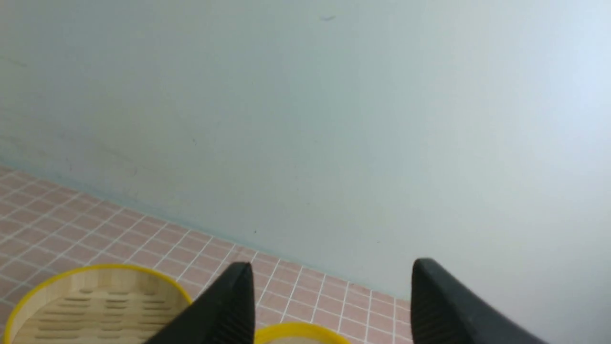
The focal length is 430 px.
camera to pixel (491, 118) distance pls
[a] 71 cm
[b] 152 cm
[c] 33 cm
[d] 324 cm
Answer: a
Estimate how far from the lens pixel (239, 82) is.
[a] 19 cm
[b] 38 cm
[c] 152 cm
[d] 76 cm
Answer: d
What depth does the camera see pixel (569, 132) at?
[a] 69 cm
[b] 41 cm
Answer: a
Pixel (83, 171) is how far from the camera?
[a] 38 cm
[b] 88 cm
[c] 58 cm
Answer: b
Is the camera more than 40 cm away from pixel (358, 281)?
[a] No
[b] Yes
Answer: b
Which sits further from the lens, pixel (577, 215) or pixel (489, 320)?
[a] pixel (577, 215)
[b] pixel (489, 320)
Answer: a
